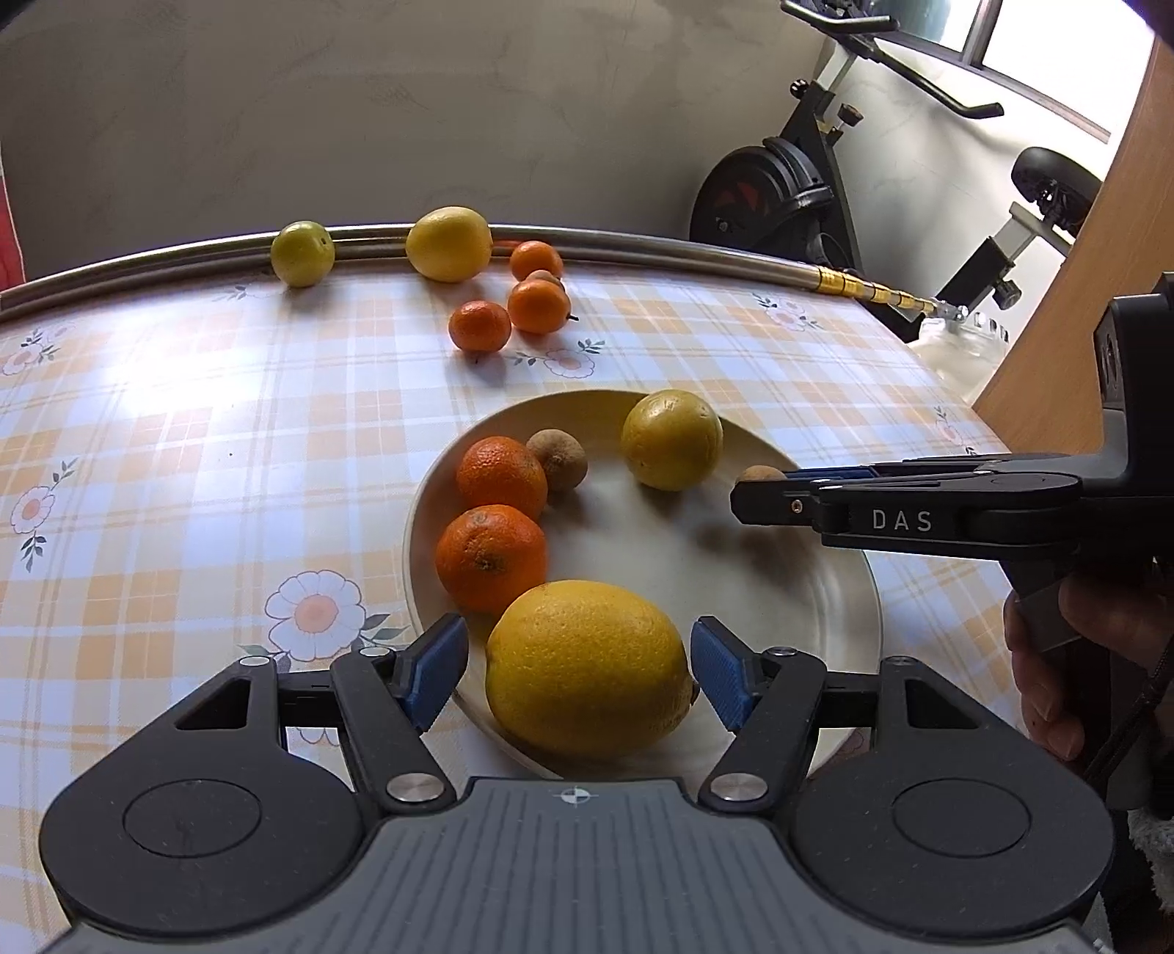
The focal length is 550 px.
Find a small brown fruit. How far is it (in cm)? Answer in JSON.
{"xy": [558, 459], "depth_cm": 23.3}
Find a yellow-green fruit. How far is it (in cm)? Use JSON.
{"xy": [670, 439], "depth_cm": 23.4}
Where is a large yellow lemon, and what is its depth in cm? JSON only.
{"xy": [588, 666], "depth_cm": 12.1}
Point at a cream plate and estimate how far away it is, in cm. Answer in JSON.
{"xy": [822, 617], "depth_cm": 22.2}
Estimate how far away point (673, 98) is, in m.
1.166
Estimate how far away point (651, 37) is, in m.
1.012
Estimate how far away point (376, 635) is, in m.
0.187
